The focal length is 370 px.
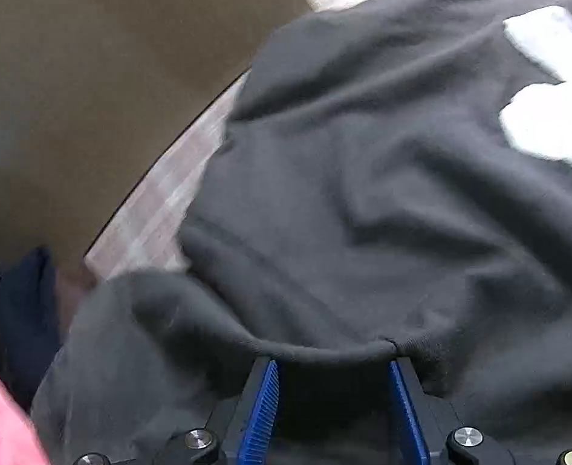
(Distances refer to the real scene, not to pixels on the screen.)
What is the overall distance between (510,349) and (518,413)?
2.5cm

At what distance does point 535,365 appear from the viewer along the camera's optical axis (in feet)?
0.355

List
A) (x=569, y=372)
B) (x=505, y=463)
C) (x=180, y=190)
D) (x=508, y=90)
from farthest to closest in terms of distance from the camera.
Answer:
(x=180, y=190) → (x=508, y=90) → (x=569, y=372) → (x=505, y=463)

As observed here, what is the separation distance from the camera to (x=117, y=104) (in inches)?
10.71

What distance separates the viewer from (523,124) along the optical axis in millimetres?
157

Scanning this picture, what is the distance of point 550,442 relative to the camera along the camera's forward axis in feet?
0.317

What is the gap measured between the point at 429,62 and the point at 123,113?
0.235 meters

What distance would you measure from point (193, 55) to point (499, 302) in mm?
277

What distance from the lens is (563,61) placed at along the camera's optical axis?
161 millimetres

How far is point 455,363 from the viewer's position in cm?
12.3

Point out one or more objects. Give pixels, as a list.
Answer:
- wooden panel (36, 40)

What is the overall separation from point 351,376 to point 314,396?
2.0cm

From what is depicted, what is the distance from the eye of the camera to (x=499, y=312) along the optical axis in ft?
0.413

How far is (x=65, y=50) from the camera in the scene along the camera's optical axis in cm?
22.6

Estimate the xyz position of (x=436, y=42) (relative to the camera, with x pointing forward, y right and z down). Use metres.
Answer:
(0.200, 0.090, -0.123)

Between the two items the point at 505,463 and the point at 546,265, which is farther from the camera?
the point at 546,265

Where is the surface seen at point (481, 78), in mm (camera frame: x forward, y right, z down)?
(178, 107, -91)

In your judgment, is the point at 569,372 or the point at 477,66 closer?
the point at 569,372
